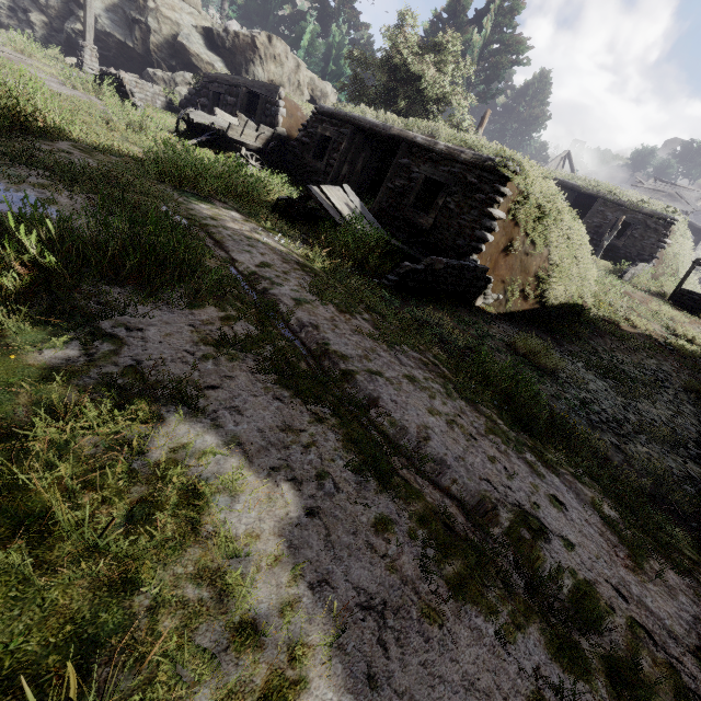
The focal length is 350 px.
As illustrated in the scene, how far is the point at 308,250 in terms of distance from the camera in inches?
235

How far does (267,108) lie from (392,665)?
56.7 feet

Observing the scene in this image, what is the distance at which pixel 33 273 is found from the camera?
105 inches

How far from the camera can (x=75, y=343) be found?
2375 millimetres

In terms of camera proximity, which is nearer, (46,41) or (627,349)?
(627,349)

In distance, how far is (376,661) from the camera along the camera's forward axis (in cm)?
149

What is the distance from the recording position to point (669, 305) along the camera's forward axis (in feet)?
47.3

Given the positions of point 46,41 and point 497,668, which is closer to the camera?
point 497,668

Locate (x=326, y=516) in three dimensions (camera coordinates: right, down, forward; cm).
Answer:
(-13, 94, 199)

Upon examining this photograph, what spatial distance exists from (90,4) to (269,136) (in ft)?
37.4

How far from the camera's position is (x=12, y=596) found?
51.6 inches

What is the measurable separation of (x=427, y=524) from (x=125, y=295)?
2.97 metres

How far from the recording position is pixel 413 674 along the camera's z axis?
1510mm

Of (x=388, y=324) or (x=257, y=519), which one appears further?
(x=388, y=324)

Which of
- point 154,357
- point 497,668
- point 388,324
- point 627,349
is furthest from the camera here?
point 627,349

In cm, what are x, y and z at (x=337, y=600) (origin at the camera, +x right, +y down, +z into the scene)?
(-6, 116, 163)

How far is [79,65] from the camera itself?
15.8 m

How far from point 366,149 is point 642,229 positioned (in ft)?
49.1

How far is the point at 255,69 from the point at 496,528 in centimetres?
2544

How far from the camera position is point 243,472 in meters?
1.88

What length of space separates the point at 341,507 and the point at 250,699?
924mm

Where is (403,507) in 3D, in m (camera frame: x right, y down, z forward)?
(0.35, 1.03, 2.29)

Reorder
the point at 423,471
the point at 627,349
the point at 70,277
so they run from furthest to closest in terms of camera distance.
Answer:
the point at 627,349
the point at 70,277
the point at 423,471
